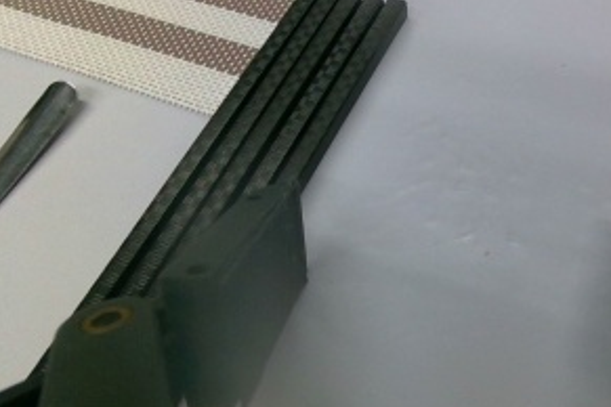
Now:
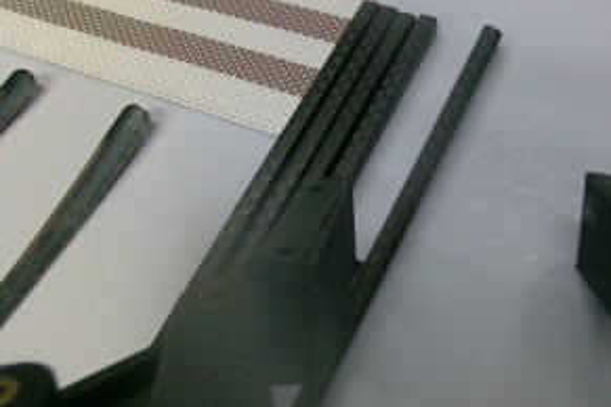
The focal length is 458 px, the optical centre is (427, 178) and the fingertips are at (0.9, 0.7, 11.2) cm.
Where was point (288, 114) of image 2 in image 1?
[225, 93]
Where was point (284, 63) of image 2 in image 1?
[225, 43]
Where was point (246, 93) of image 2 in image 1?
[183, 72]
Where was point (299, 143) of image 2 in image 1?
[233, 122]
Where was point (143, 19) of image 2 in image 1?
out of view
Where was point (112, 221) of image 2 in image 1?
[31, 203]
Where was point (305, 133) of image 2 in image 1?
[240, 112]
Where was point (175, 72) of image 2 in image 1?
[108, 50]
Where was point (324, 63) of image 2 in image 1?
[265, 43]
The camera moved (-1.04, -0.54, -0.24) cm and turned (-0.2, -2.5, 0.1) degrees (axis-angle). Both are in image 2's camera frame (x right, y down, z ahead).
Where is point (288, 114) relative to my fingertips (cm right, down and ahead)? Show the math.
Same point in image 1: (225, 93)
Lens distortion: small
Without the rotation = (225, 93) rotated by (0.2, 2.5, -0.1) degrees = (248, 93)
Shift in x = 248 - 288 = -40 px
Pixels from centre = 248 - 427 = -179 px
Depth = (focal length * move right - pixels from centre * move ahead) / shift = (458 * (-1.04) - (-179) * (-0.24)) / (-40) = (-476.32 - 42.96) / (-40) = -519.28 / (-40) = 13.0 cm
Right of the camera = (x - centre x) * depth / focal length = (288 - 427) * 13.0 / 458 = -3.9 cm
Down from the camera = (y - centre y) * depth / focal length = (114 - 178) * 13.0 / 458 = -1.8 cm
From the fingertips = (right, down, depth) - fingertips = (-3.9, -1.8, 13.0) - (0.9, 0.7, 11.2) = (-4.8, -2.5, 1.8) cm
If I closed now, would that point be between the fingertips? no
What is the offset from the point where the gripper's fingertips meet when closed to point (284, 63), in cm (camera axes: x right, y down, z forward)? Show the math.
Same point in image 1: (225, 43)
Lens distortion: small
Without the rotation = (225, 43) rotated by (0.2, 2.5, -0.1) degrees = (248, 44)
Shift in x = 248 - 284 = -36 px
Pixels from centre = 248 - 427 = -179 px
Depth = (focal length * move right - pixels from centre * move ahead) / shift = (458 * (-1.04) - (-179) * (-0.24)) / (-36) = (-476.32 - 42.96) / (-36) = -519.28 / (-36) = 14.4 cm
Right of the camera = (x - centre x) * depth / focal length = (284 - 427) * 14.4 / 458 = -4.5 cm
Down from the camera = (y - centre y) * depth / focal length = (63 - 178) * 14.4 / 458 = -3.6 cm
From the fingertips = (right, down, depth) - fingertips = (-4.5, -3.6, 14.4) - (0.9, 0.7, 11.2) = (-5.4, -4.3, 3.2) cm
If I closed now, would that point be between the fingertips? no
